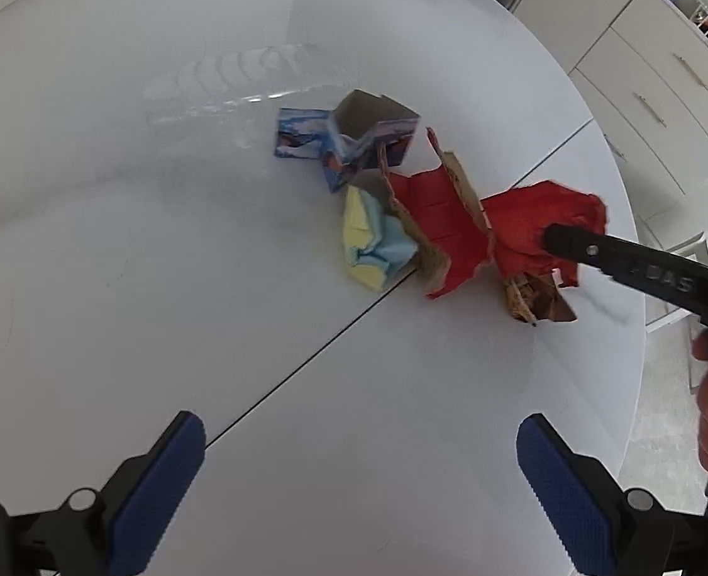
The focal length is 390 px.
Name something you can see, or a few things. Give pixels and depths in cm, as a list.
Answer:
- torn blue carton (348, 141): 21.8 cm
- white round table (115, 219): 20.8 cm
- brown wrapper (537, 301): 24.1 cm

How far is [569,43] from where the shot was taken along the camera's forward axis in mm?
1348

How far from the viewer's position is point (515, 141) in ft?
1.07

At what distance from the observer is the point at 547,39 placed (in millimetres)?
1417

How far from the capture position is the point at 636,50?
44.11 inches

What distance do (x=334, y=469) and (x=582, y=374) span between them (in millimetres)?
193

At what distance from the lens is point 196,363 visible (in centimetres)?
19.1

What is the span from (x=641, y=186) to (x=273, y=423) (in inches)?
80.45

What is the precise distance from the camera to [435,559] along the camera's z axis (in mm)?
179

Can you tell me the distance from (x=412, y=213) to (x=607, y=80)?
72.19 inches

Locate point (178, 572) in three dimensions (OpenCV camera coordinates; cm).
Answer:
(-9.2, 14.4, 14.6)

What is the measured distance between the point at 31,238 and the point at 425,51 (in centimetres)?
39.0

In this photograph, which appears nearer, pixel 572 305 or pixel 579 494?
pixel 579 494

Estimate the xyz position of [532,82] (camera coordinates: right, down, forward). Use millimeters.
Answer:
(212, -252, 390)

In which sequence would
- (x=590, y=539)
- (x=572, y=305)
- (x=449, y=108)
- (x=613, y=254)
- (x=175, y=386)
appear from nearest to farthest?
(x=590, y=539)
(x=613, y=254)
(x=175, y=386)
(x=572, y=305)
(x=449, y=108)

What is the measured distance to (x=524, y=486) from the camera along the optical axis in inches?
8.18

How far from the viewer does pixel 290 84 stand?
284 millimetres

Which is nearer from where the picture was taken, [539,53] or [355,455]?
[355,455]
